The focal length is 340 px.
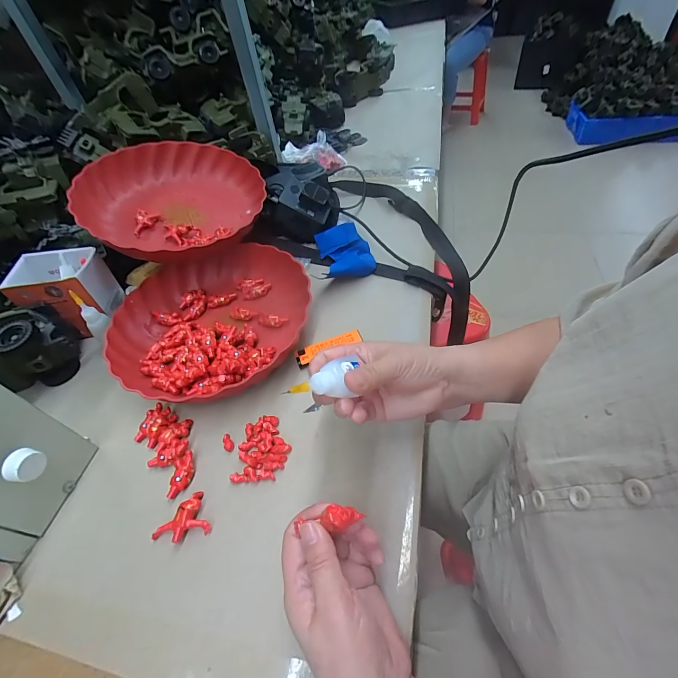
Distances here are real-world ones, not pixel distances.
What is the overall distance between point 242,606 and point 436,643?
209 mm

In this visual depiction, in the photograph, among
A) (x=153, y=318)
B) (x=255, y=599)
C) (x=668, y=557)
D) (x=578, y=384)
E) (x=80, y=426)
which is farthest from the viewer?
(x=153, y=318)

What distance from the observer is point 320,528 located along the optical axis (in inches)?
9.21

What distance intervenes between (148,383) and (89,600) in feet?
0.657

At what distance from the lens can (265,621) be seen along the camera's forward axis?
0.258 metres

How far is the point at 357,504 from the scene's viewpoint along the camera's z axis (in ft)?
1.035

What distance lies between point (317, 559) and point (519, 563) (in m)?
0.153

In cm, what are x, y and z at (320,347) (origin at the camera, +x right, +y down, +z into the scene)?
(-2.1, 1.0, 40.4)

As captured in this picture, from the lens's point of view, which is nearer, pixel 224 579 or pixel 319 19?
pixel 224 579

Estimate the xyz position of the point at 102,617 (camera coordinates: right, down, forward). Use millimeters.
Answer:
(-183, 215, 265)

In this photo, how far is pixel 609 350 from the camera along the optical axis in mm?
225

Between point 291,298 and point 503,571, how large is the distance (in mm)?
369

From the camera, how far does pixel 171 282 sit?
478 millimetres

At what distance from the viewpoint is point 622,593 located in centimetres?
16.4

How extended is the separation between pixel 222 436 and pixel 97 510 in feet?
0.415

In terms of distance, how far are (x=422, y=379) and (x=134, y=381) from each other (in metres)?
0.317

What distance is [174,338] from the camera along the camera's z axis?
17.17 inches

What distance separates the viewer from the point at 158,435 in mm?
355

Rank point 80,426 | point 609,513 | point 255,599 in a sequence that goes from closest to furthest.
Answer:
point 609,513, point 255,599, point 80,426

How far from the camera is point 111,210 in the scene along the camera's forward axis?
0.497 metres

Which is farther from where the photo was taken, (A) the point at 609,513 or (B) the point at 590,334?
(B) the point at 590,334

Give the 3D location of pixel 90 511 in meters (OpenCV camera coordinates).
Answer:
(-0.234, 0.162, 0.322)

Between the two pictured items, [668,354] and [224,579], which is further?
[224,579]
